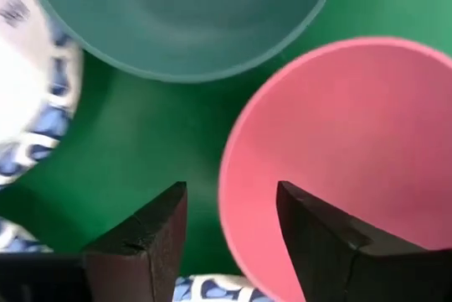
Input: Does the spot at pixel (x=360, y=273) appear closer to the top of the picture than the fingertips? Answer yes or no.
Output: No
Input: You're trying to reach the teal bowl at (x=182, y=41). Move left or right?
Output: left
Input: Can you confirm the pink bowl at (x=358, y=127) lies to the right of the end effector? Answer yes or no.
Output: Yes
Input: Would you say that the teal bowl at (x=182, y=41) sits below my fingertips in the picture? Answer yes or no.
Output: No
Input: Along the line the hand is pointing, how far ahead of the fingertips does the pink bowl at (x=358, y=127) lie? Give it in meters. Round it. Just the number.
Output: 0.09
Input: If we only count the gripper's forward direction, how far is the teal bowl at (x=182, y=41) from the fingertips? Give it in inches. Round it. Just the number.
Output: 4
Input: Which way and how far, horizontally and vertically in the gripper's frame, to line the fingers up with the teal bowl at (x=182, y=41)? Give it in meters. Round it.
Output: 0.03 left, then 0.06 up
